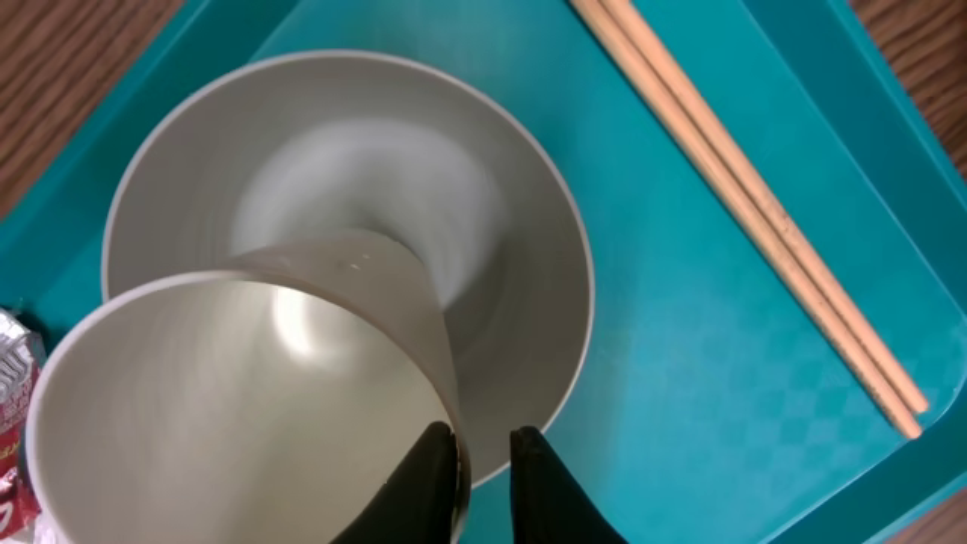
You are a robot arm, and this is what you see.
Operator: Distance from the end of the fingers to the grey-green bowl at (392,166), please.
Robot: 91 millimeters
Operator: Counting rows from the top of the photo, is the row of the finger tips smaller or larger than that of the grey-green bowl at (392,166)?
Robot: larger
